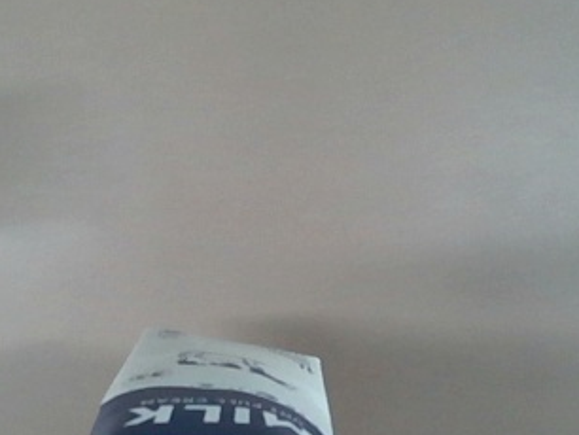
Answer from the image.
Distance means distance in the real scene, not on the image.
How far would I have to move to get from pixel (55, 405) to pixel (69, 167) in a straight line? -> 13.8 centimeters.
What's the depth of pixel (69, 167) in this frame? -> 41.5 centimeters.
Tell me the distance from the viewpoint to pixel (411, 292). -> 43.3 centimeters.
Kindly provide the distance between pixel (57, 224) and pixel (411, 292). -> 20.8 centimeters.
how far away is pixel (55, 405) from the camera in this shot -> 40.9 centimeters.
